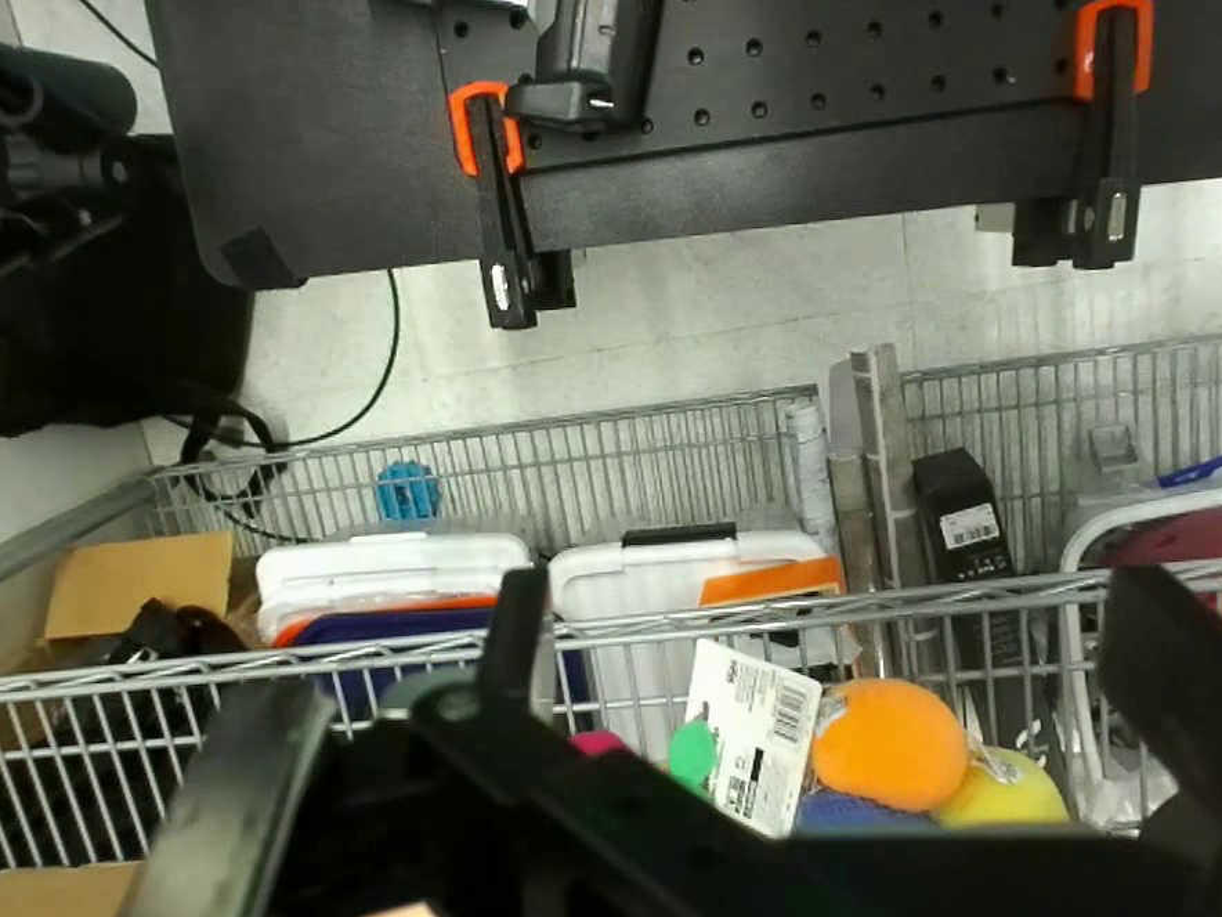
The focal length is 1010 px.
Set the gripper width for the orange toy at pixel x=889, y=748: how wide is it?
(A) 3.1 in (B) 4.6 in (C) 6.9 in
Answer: (A)
